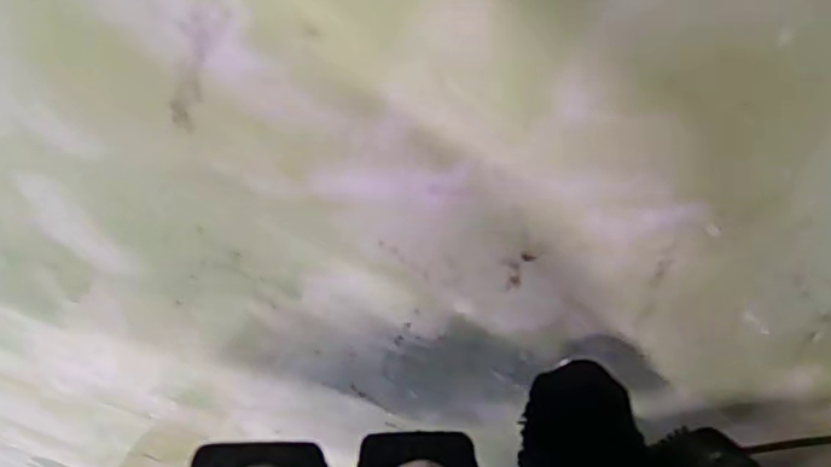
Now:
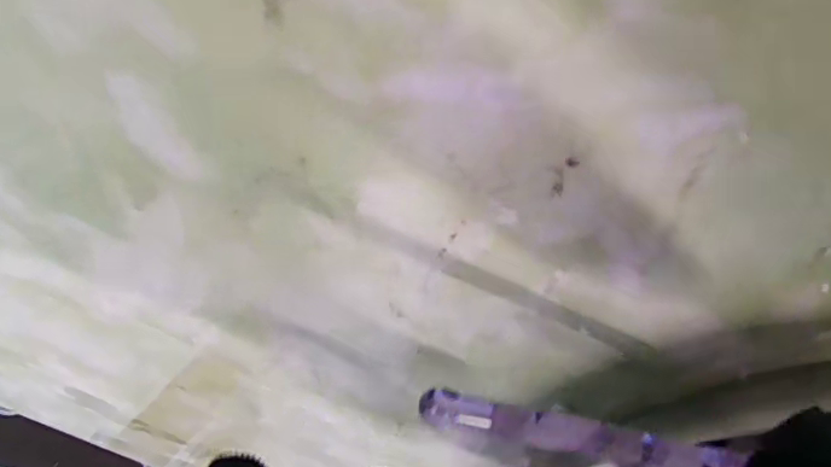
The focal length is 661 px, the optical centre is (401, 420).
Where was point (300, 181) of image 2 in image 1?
[237, 275]
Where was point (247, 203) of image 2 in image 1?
[185, 295]
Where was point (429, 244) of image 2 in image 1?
[383, 331]
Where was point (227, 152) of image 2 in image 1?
[156, 248]
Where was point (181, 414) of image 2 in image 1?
out of view
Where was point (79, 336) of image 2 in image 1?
[36, 411]
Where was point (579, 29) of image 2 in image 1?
[519, 128]
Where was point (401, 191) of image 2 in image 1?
[346, 283]
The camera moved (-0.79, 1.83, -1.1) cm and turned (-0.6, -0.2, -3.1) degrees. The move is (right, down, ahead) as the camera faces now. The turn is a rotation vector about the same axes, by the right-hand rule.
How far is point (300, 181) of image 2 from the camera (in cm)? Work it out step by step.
Match in image 1: (237, 275)
Lens distortion: small
With the camera's turn undone = (237, 275) rotated by (0.6, 0.2, 3.1) degrees = (247, 259)
Parallax in y = 259 - 181 = 78 px
Pixels from centre = 259 - 420 = -161 px
Depth = (focal length × move down - pixels from centre × move ahead) / parallax = (661 × 1.83 - (-161) × (-1.1)) / 78 = (1209.63 - 177.1) / 78 = 1032.53 / 78 = 13.2 cm
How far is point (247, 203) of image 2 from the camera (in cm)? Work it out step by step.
Match in image 1: (185, 295)
Lens distortion: small
With the camera's turn undone = (185, 295) rotated by (0.6, 0.2, 3.1) degrees = (194, 277)
Parallax in y = 277 - 203 = 74 px
Pixels from centre = 277 - 420 = -143 px
Depth = (focal length × move down - pixels from centre × move ahead) / parallax = (661 × 1.83 - (-143) × (-1.1)) / 74 = (1209.63 - 157.3) / 74 = 1052.33 / 74 = 14.2 cm
